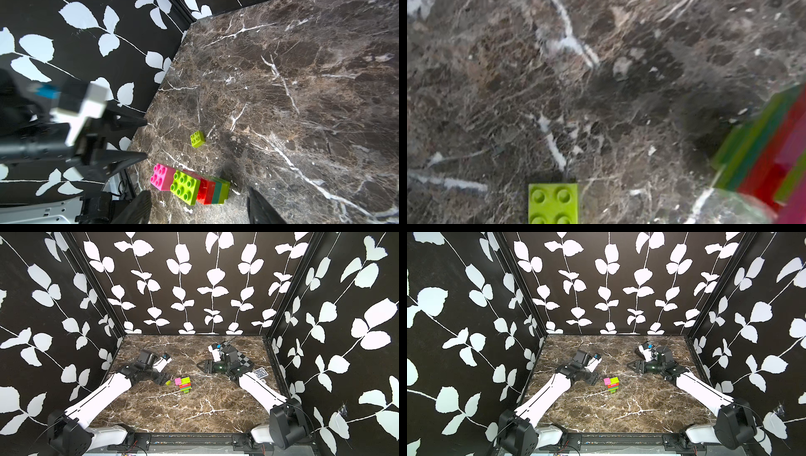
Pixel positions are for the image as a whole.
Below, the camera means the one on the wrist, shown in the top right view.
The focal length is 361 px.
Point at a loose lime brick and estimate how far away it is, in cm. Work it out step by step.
Pixel: (553, 209)
Edge pixels: (527, 210), (579, 210)
Apparent span = 579 - 527 = 52 px
Real span ≈ 3.3 cm
Distance from the camera = focal length * real span / apparent span = 361 * 3.3 / 52 = 22.9 cm
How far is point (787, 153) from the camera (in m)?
0.15
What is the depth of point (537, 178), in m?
0.25
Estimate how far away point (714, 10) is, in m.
0.26
